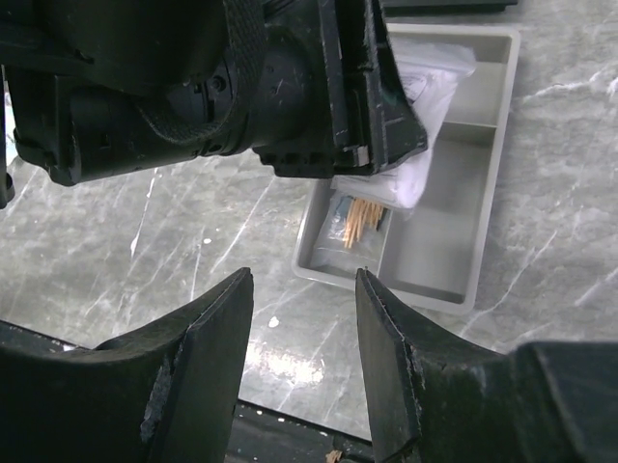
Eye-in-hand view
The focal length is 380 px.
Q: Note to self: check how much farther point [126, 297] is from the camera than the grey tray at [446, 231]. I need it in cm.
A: 7.3
